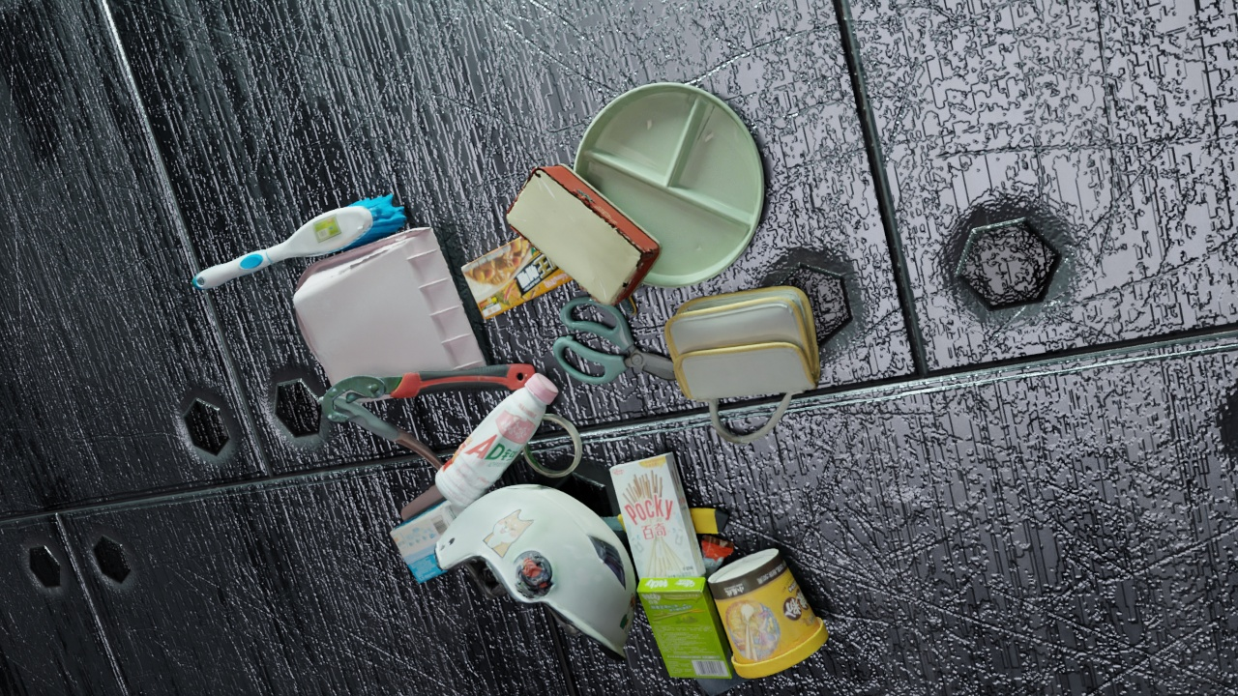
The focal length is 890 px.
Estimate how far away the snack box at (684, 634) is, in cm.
110.5
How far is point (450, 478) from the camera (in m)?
1.188
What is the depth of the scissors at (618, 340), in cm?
108.9
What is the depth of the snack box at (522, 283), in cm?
111.4
